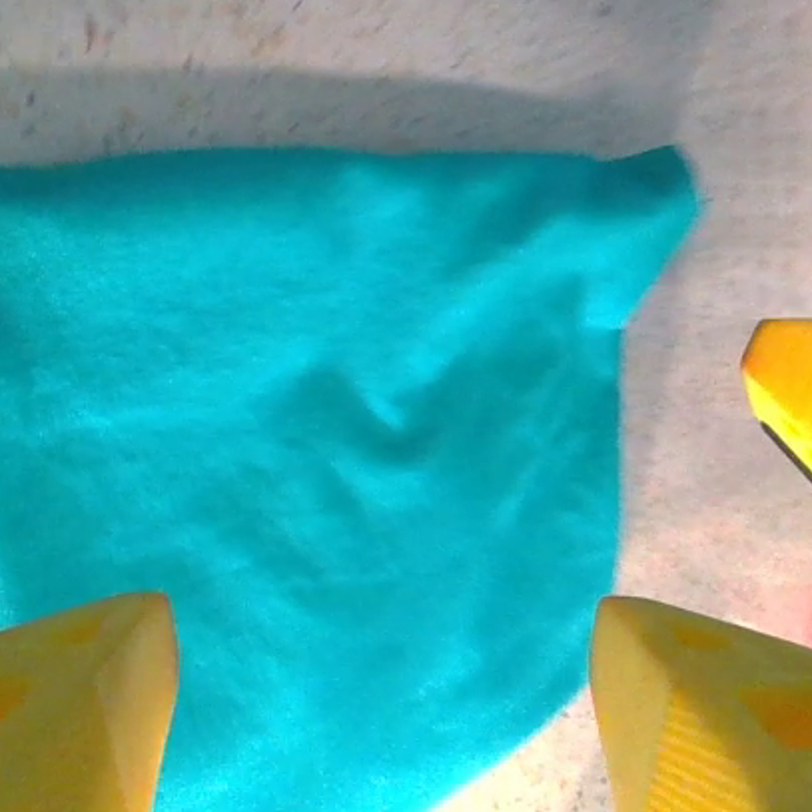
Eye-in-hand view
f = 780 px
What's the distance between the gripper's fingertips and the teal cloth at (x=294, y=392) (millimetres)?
90 millimetres

